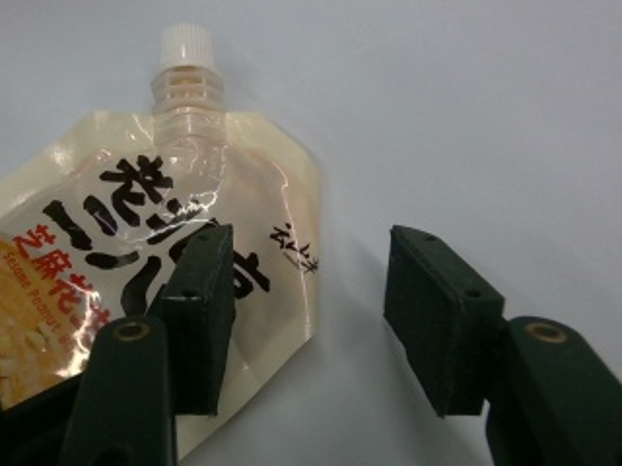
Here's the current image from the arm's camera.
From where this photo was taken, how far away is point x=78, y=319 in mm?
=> 92mm.
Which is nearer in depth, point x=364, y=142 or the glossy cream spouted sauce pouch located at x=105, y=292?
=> The glossy cream spouted sauce pouch located at x=105, y=292.
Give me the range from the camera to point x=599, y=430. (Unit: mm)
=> 51mm.
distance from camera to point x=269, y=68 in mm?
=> 148mm.
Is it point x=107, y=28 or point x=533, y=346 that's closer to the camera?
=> Point x=533, y=346.
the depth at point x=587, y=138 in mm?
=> 140mm.
